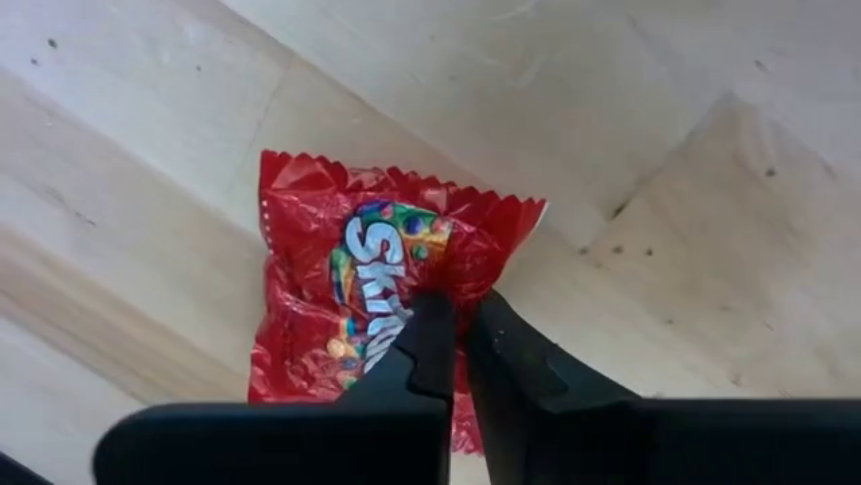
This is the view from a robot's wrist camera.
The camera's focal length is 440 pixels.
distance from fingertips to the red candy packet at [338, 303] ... 36 mm
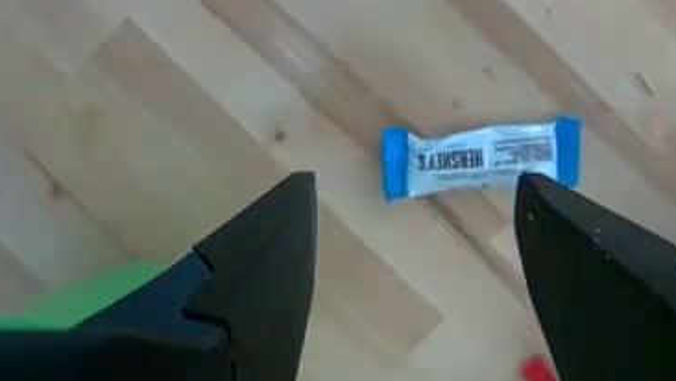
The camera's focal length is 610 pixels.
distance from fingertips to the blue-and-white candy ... 176 mm
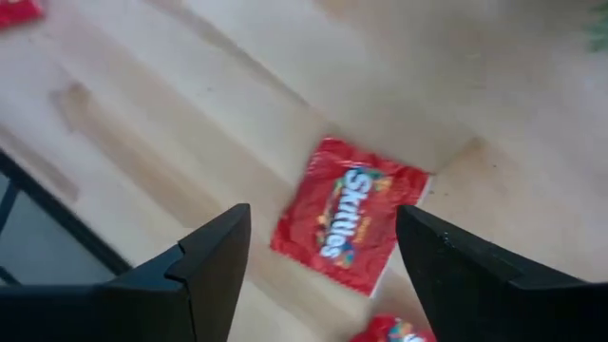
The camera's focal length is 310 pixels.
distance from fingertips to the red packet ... 73 mm
